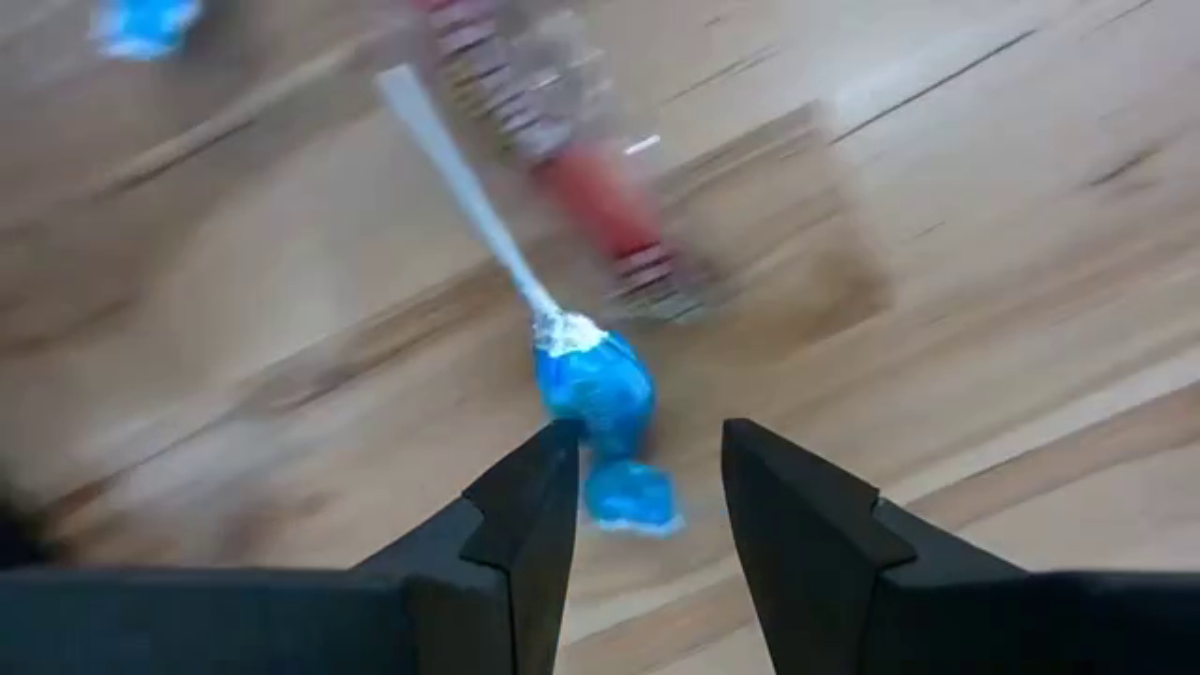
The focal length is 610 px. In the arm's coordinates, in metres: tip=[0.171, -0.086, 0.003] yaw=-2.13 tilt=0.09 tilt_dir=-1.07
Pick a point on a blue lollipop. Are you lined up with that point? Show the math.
Blue lollipop: at (599, 390)
Going straight down, the gripper lands at: (653, 428)
Gap right in the picture ≈ -0.011 m
Gap up in the picture ≈ 0.010 m
Picture right, in the arm's axes = (cos(yaw), sin(yaw)) = (cos(-2.13), sin(-2.13)) = (-0.531, -0.848)
Picture up, in the arm's axes = (-sin(yaw), cos(yaw)) = (0.848, -0.531)
Move = gap right × picture right + gap up × picture up = -0.011 × (-0.531, -0.848) + 0.010 × (0.848, -0.531) = (0.014, 0.004) m
Target = tip + move = (0.171, -0.086) + (0.014, 0.004) = (0.185, -0.082) m
Distance to move = √(0.014² + 0.004²) = 0.015 m
Lined up (within 0.02 m)? 0.015 < 0.02, so yes
